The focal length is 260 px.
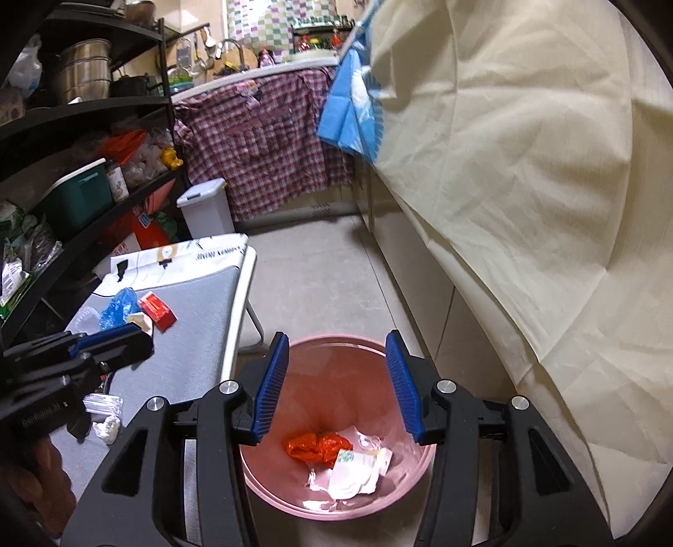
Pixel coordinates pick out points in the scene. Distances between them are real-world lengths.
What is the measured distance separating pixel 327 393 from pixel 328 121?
0.794m

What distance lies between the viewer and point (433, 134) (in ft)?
0.816

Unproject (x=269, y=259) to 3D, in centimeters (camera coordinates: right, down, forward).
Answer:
(-28.8, -7.2, 109.6)

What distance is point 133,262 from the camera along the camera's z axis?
1.658 ft

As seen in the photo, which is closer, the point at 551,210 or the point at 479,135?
the point at 551,210

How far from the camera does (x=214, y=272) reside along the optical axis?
45.6 centimetres

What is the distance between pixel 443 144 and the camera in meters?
0.231

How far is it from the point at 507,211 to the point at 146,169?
1.235 metres

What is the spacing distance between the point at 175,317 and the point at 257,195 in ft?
3.106

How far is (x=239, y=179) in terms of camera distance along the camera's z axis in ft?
3.677

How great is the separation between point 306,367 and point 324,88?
3.591 feet

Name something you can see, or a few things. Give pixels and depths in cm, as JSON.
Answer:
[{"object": "crumpled orange wrapper", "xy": [318, 448], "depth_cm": 40.2}]

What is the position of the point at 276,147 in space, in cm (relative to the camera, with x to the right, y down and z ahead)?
(-27.6, -59.6, 106.9)

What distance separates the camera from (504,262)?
6.25 inches

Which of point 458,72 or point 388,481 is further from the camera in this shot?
point 388,481

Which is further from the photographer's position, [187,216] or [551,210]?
[187,216]

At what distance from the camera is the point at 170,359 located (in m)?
0.295

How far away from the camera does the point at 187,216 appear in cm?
97.4
